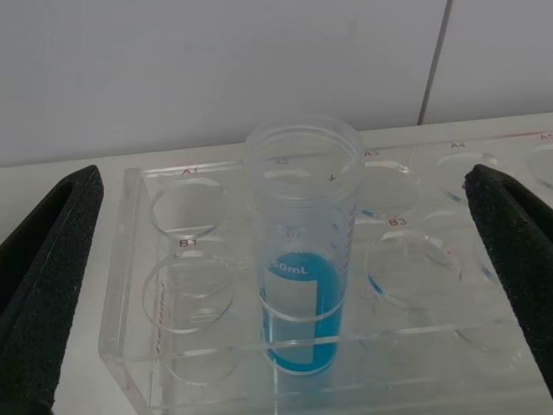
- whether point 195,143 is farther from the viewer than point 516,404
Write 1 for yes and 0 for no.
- 1
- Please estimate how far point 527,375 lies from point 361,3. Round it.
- 0.20 meters
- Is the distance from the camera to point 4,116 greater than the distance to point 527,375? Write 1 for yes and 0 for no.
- 1
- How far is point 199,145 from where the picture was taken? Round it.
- 0.32 meters
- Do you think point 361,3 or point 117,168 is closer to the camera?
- Point 361,3
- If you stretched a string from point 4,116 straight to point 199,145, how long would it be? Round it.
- 0.13 meters
